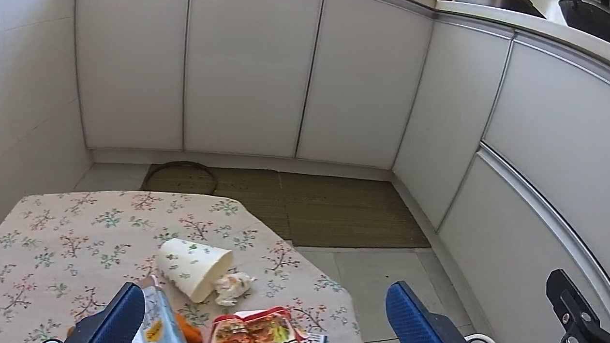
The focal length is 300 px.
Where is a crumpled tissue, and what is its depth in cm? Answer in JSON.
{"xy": [233, 287], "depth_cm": 35.3}
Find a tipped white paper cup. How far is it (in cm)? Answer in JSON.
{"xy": [192, 267], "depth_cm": 34.7}
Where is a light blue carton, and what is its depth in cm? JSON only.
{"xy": [163, 340], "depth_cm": 24.0}
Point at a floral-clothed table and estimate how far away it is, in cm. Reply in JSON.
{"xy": [40, 246], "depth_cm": 36.3}
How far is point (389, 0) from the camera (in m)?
0.73
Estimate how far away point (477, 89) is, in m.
0.61
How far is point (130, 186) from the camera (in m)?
0.96
